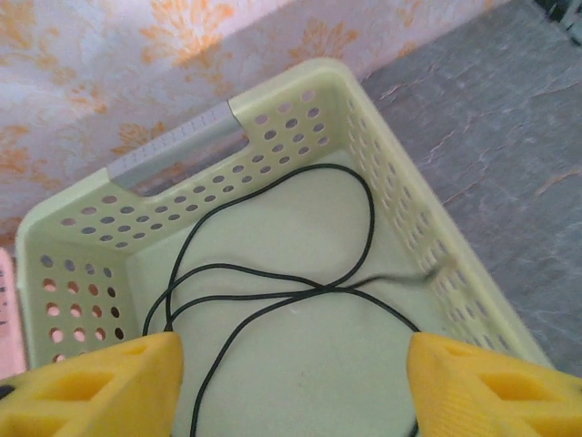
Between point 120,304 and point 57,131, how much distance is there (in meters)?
0.121

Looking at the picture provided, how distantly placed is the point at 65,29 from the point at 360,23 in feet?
0.591

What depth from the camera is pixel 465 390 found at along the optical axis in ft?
0.210

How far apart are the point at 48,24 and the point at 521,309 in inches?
11.55

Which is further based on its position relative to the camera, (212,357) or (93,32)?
(212,357)

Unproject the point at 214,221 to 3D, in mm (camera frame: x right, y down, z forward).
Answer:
(-60, 5, 265)

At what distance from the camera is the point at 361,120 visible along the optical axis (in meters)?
0.188

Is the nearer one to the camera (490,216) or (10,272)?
(10,272)

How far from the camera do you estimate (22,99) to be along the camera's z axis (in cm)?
19.5

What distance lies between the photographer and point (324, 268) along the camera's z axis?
0.773 ft

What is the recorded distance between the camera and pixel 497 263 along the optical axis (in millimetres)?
216

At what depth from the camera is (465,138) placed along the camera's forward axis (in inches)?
9.68

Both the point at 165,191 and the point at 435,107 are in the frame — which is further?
the point at 435,107

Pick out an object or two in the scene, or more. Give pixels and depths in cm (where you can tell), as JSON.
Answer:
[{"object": "black cable", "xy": [272, 296]}, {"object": "green basket", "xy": [173, 146], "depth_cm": 19.6}]

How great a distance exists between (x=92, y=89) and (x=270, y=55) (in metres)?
0.113

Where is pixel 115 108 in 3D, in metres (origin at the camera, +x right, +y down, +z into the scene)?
(-0.114, -0.068, 0.224)

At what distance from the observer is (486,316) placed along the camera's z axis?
144 millimetres

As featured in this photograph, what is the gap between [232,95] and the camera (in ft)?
0.834
